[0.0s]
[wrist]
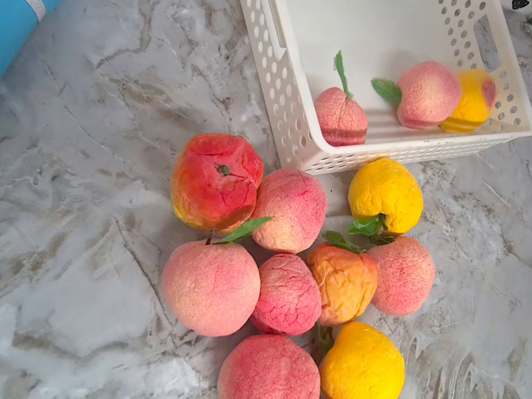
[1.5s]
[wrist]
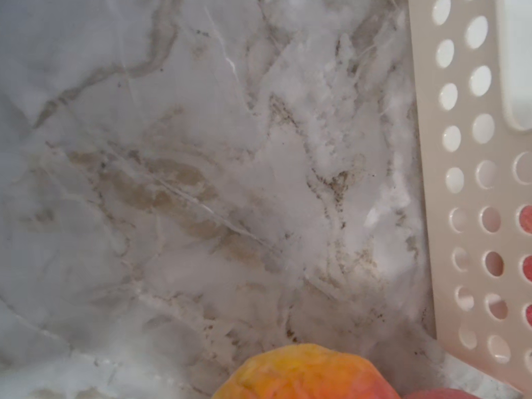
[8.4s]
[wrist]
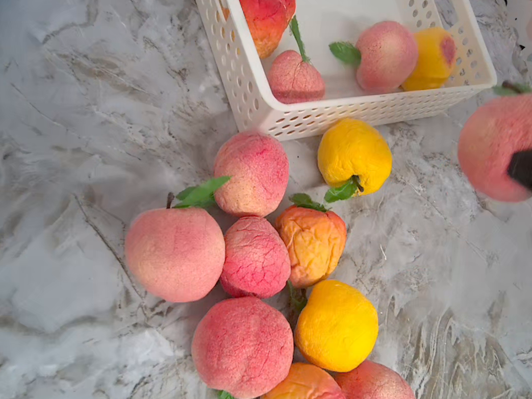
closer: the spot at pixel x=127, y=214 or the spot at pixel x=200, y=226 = the spot at pixel x=200, y=226
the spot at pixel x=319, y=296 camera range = 27 cm
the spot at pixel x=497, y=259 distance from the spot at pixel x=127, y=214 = 48 cm
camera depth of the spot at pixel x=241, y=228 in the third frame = 27 cm
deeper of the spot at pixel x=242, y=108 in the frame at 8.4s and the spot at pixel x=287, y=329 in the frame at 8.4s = the spot at pixel x=242, y=108 in the frame at 8.4s
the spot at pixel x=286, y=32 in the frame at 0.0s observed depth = 29 cm
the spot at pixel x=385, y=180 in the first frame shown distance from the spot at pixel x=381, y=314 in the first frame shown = 13 cm
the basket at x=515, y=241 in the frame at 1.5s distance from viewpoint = 11 cm
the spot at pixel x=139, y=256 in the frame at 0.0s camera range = 27 cm
